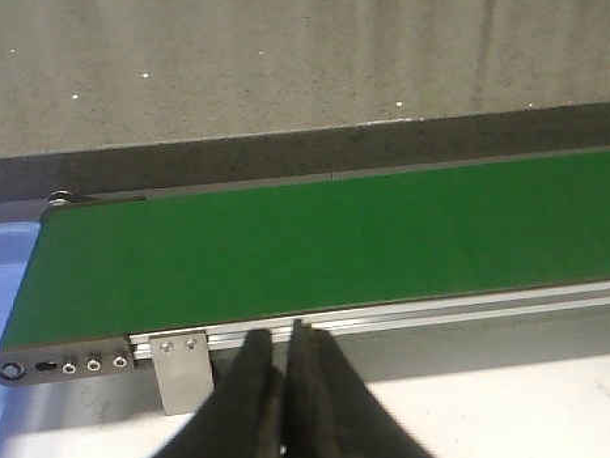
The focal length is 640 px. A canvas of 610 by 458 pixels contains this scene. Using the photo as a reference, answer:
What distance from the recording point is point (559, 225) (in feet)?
1.48

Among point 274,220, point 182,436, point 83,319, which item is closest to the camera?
point 182,436

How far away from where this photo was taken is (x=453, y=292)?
1.302 ft

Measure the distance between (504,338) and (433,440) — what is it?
0.10 metres

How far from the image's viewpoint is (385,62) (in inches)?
25.45

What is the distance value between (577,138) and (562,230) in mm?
162

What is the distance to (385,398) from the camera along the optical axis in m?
0.42

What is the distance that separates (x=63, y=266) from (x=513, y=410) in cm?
30.9

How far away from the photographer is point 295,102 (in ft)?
1.89

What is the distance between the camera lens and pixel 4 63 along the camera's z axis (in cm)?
69.3

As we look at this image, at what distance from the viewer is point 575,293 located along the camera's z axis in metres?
0.40

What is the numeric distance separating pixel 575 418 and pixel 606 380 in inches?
1.65

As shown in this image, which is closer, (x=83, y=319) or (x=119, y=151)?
(x=83, y=319)

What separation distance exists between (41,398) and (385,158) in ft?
1.07

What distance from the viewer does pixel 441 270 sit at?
415 millimetres

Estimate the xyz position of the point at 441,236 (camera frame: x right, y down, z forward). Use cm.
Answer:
(9.4, 0.5, 44.4)

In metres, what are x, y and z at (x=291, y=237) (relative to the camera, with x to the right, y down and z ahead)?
(-0.010, 0.006, 0.452)

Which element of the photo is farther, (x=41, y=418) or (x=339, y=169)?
(x=339, y=169)

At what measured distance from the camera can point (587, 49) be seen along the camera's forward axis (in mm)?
653

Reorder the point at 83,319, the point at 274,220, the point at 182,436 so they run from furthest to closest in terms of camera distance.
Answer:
the point at 274,220 > the point at 83,319 > the point at 182,436

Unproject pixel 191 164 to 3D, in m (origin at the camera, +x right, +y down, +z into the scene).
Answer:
(-0.095, -0.054, 0.536)

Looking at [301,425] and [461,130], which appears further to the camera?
[461,130]

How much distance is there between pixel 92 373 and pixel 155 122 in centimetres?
25.0
